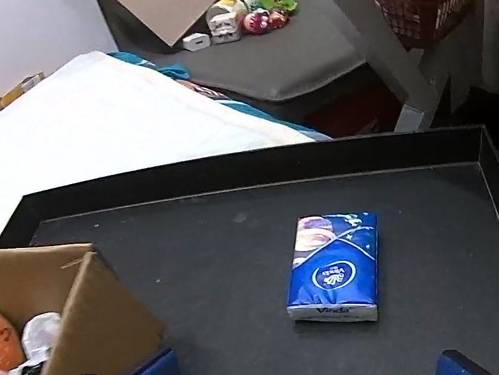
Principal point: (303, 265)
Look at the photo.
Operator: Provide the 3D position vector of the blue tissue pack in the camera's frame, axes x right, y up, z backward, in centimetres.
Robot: (1.7, -1.5, -26.1)
